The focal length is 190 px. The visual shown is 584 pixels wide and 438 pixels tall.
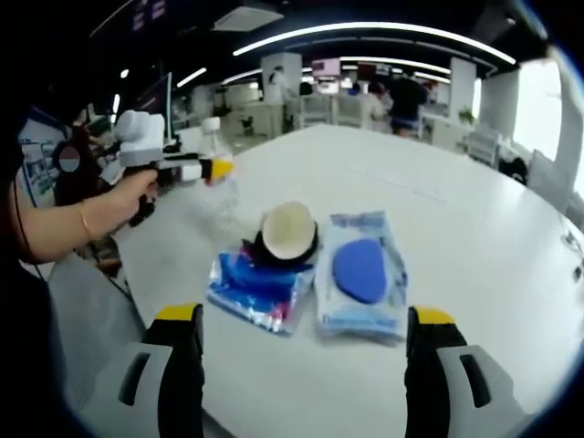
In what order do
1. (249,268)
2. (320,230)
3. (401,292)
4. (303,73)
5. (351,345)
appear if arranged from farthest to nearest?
(303,73), (320,230), (249,268), (401,292), (351,345)

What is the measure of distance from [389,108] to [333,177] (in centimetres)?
240.5

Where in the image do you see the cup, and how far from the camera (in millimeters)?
(288,230), 254 millimeters

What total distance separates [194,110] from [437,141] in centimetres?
581.1

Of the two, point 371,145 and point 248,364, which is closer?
point 248,364

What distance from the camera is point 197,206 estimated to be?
434 millimetres

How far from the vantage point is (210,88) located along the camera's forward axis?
4065mm

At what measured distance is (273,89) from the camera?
2848mm

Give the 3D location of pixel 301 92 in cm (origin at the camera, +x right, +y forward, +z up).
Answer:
(-0.5, 251.6, 201.8)

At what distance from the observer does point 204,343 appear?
0.186 meters

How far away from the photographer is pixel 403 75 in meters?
1.619

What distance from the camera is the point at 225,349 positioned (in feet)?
0.600

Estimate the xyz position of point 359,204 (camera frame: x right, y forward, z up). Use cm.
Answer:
(12.0, 39.4, 3.8)

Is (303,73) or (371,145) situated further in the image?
(303,73)

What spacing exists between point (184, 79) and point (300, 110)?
4.148m

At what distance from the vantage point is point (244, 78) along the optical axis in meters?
4.165

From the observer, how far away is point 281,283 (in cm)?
21.7

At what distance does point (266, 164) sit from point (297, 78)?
5394 mm

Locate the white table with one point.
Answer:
[474,228]
